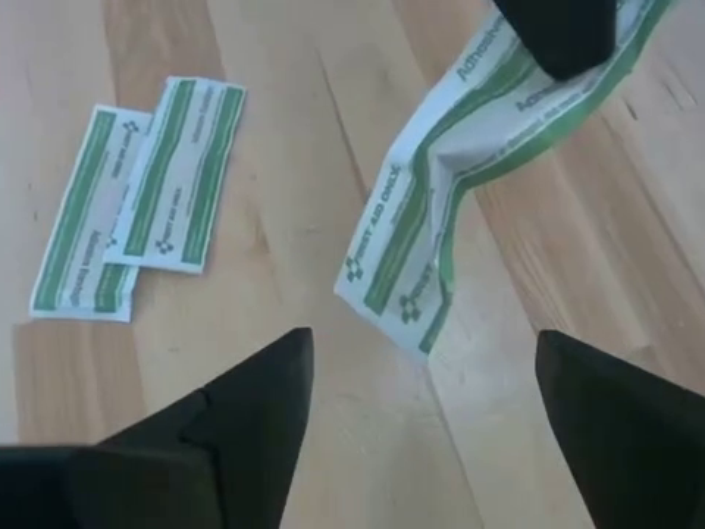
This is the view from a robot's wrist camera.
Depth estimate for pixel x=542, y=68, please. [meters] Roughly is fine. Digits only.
0.09
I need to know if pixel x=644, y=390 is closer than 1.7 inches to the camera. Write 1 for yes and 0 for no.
0
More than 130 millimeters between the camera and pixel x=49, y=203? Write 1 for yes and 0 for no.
1
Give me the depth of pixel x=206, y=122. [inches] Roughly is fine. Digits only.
8
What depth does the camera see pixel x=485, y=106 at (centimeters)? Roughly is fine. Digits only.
9
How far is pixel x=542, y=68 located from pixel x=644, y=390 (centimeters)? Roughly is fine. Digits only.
6
